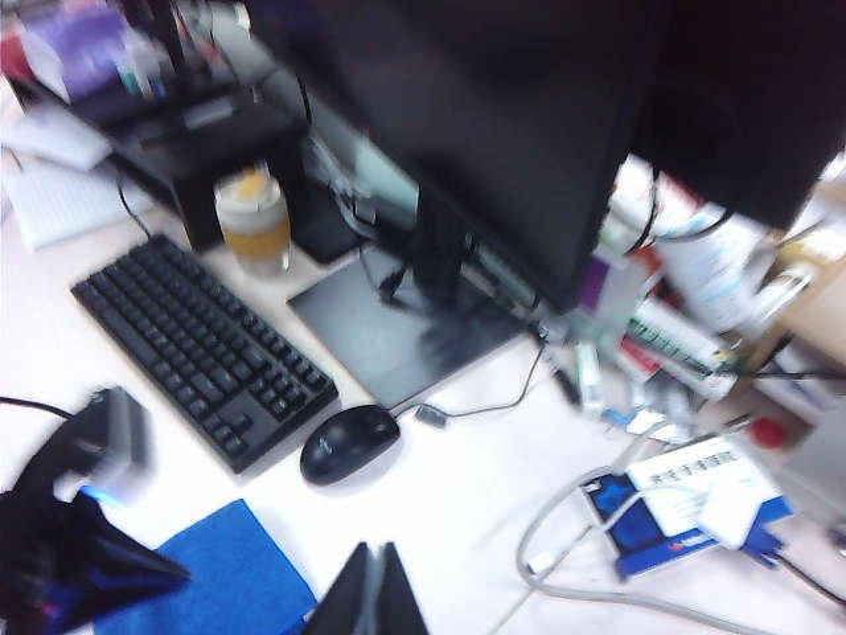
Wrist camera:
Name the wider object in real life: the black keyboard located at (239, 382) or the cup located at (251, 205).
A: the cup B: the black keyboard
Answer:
B: the black keyboard
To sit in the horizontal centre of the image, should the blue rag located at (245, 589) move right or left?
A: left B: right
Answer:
B: right
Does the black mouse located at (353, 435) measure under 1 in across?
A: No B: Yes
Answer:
A: No
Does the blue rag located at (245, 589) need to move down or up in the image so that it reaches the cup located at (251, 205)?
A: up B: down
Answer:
A: up
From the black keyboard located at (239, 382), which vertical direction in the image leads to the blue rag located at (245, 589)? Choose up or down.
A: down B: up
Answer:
A: down
